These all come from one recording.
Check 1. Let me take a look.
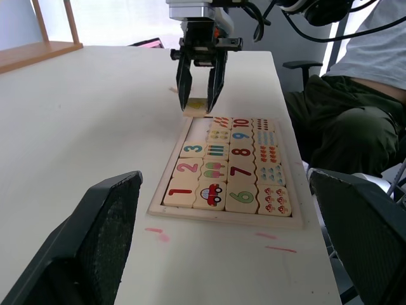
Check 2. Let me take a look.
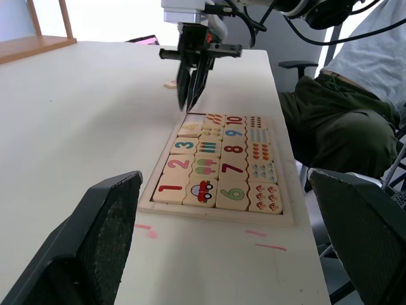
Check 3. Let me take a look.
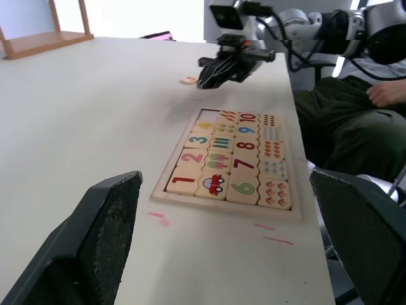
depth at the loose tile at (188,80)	48.3cm.
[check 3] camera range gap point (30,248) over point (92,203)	10.8cm.
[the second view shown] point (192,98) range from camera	34.8cm.
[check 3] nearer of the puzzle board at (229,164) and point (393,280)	Point (393,280).
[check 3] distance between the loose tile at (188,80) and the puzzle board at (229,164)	27.3cm.
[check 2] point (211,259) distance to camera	17.4cm.
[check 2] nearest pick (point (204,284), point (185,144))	Point (204,284).
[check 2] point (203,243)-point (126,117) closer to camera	Point (203,243).
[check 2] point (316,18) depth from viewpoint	32.8cm.
